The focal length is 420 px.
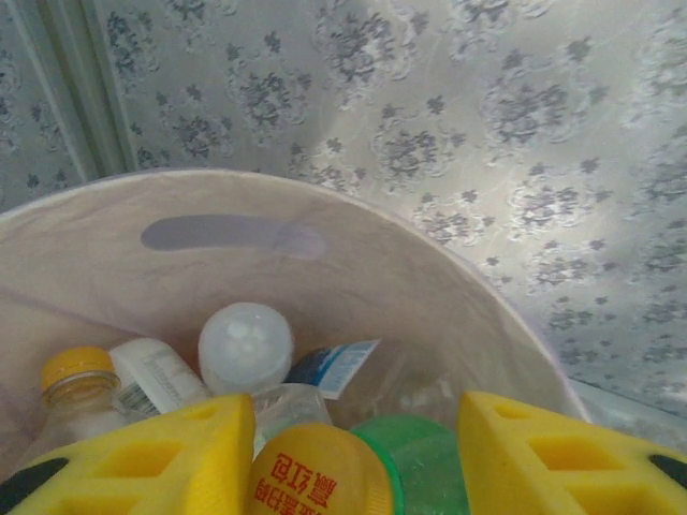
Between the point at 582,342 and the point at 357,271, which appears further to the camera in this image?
the point at 582,342

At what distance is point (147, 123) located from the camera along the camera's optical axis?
0.365 metres

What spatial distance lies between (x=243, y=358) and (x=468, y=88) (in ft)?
0.709

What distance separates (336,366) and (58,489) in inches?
7.01

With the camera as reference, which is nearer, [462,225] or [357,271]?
[357,271]

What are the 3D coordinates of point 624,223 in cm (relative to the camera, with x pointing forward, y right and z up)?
(32.4, 21.4, 2.7)

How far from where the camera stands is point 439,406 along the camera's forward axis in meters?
0.208

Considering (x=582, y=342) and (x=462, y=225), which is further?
(x=582, y=342)

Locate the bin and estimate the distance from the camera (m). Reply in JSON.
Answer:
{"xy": [354, 269], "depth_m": 0.222}

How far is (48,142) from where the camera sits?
331 mm

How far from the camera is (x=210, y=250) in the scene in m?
0.222

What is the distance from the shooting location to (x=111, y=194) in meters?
0.165

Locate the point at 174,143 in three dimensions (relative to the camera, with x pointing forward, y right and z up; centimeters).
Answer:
(37.7, -15.7, 10.3)

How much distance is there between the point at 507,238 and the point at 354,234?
0.214 m

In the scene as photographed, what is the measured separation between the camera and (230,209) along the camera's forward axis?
0.645 ft

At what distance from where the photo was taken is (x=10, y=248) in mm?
154

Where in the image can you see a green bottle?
(429,467)

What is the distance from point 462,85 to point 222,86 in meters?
0.174

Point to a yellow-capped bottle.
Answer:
[320, 472]

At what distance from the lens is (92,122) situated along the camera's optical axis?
34.6 cm
